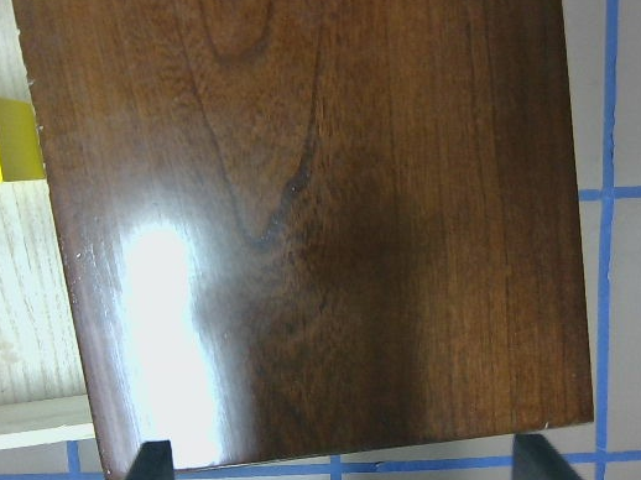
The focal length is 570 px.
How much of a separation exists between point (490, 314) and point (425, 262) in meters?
0.048

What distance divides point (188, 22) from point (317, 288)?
16.0 centimetres

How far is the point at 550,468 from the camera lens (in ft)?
0.422

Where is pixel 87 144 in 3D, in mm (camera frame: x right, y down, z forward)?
(-127, -52, 306)

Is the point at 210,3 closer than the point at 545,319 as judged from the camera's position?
Yes

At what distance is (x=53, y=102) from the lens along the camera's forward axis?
0.991 ft

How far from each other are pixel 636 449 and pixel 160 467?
0.532 meters

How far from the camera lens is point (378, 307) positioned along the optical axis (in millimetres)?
323

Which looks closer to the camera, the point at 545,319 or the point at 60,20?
the point at 60,20

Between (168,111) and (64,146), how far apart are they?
60 mm

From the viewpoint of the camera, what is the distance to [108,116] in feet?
1.002

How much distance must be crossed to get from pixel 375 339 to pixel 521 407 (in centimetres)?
9.3

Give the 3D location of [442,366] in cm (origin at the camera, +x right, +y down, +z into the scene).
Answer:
(6.9, 7.2, 32.8)

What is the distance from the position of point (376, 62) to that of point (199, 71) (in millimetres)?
95

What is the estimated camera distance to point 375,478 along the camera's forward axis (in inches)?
20.73

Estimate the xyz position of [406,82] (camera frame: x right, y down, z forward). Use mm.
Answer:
(46, -84, 308)

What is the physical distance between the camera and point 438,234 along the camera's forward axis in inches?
12.55

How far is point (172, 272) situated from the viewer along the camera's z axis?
31.7cm

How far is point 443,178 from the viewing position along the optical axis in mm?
315

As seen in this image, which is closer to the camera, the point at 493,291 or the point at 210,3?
the point at 210,3

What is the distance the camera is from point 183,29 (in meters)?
0.302
